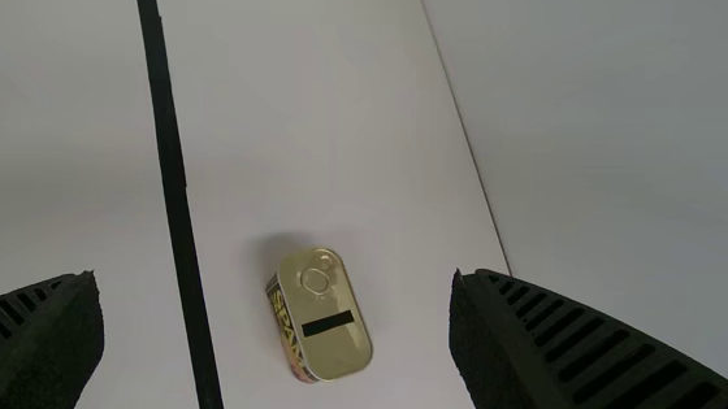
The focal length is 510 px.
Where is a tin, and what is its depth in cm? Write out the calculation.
Pixel: (317, 316)
Edges: (296, 251), (338, 378)
Size in pixels = sqrt((338 - 296)**2 + (378 - 251)**2) = 134 px
Physical size ~ 10.1 cm
Depth = focal length * physical size / size in pixels = 510 * 10.1 / 134 = 38.4 cm
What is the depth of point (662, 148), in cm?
36.3
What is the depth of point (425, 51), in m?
0.57
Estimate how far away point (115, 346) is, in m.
0.38
